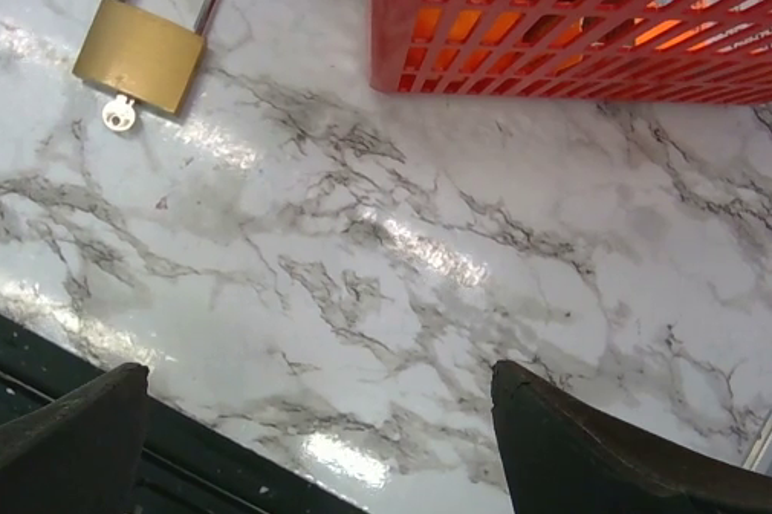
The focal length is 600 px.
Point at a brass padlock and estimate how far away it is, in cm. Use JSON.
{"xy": [142, 57], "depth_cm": 35.6}
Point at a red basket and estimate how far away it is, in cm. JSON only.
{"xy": [665, 11], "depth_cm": 21.4}
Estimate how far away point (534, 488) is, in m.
0.113
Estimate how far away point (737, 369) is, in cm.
39.5
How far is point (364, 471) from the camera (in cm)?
38.4
